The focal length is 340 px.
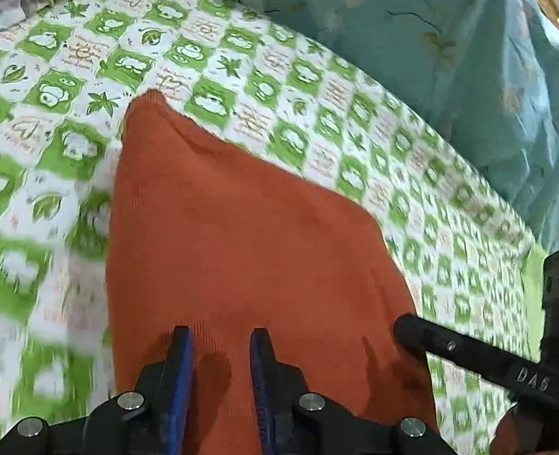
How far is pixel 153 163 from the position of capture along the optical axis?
0.541 ft

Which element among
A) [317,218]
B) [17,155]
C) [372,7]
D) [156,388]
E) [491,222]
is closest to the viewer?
[156,388]

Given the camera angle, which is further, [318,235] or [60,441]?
[318,235]

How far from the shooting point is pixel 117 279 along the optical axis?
5.29 inches

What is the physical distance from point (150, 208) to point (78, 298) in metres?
0.062

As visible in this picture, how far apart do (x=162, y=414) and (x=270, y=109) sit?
28.1cm

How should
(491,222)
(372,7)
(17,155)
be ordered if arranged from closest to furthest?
(17,155) → (372,7) → (491,222)

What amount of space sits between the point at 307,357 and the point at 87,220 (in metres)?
0.145

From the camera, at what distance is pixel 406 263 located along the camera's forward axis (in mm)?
372

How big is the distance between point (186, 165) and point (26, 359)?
13.3cm

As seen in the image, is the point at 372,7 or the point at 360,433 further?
the point at 372,7

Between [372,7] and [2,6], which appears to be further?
[372,7]

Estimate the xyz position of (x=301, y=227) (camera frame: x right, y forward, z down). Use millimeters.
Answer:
(14, 217, 0)

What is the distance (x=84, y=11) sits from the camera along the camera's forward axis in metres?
0.223

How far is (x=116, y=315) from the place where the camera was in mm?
127

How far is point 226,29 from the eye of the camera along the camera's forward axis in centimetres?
30.4

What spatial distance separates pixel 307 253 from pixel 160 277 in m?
0.099

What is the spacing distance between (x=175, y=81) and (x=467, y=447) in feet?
1.573

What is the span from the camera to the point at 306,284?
0.193m

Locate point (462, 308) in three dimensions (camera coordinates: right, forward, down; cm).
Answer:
(25.9, 40.9, 10.4)

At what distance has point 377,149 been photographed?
384 mm

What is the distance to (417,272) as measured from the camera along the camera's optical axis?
0.384 metres

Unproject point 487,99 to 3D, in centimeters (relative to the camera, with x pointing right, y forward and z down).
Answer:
(31.4, 40.1, -18.9)
